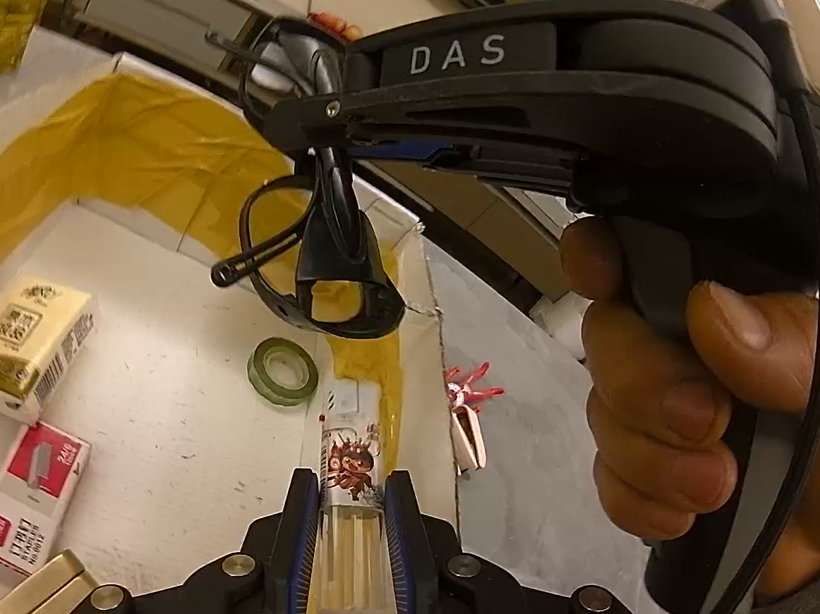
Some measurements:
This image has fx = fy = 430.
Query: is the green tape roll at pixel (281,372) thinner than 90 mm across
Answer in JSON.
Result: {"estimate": true}
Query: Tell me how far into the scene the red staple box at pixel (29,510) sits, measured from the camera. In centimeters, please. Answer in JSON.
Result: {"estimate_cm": 14.3}
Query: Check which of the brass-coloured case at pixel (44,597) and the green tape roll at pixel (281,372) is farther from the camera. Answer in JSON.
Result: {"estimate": "green tape roll"}
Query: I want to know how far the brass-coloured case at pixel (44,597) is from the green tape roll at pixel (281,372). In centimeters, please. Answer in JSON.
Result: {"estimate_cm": 20.5}
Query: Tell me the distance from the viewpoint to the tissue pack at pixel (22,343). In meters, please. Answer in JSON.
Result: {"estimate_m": 0.159}
